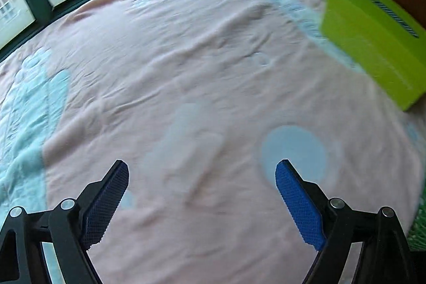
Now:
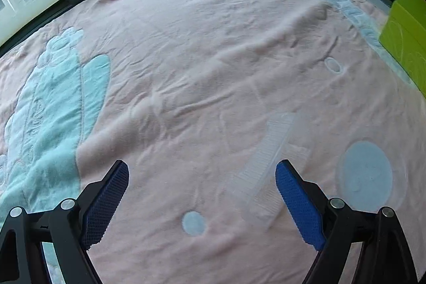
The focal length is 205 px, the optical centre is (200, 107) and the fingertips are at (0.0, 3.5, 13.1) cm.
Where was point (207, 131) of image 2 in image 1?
[137, 124]
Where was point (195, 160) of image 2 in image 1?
[126, 147]
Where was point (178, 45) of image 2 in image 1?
[122, 57]
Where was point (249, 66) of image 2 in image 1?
[175, 69]
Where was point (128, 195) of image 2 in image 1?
[78, 177]
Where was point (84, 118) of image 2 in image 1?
[49, 121]
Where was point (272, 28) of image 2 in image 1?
[203, 33]
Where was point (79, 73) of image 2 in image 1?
[47, 86]
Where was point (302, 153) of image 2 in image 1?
[217, 139]
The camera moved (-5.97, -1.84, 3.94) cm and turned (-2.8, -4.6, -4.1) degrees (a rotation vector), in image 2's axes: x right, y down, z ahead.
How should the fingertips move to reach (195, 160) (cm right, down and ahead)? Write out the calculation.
Same point in image 1: (126, 147)
Lens distortion: too large to triangulate
Depth by eye ≈ 17.3 cm
Right of the camera = (x - centre x) × depth / focal length = (195 - 200) × 17.3 / 205 = -0.4 cm
Down from the camera = (y - centre y) × depth / focal length = (160 - 107) × 17.3 / 205 = 4.5 cm
From the fingertips = (right, down, depth) - fingertips = (-0.4, 4.5, 17.3) - (0.0, 3.5, 13.1) = (-0.4, 1.0, 4.2) cm
Between the fingers? no
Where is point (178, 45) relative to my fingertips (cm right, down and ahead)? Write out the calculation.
Same point in image 1: (122, 57)
Lens distortion: too large to triangulate
Depth by eye ≈ 24.4 cm
Right of the camera ≈ -2.7 cm
Down from the camera ≈ -7.7 cm
From the fingertips = (right, down, depth) - fingertips = (-2.7, -7.7, 24.4) - (0.0, 3.5, 13.1) = (-2.7, -11.2, 11.3) cm
Between the fingers? no
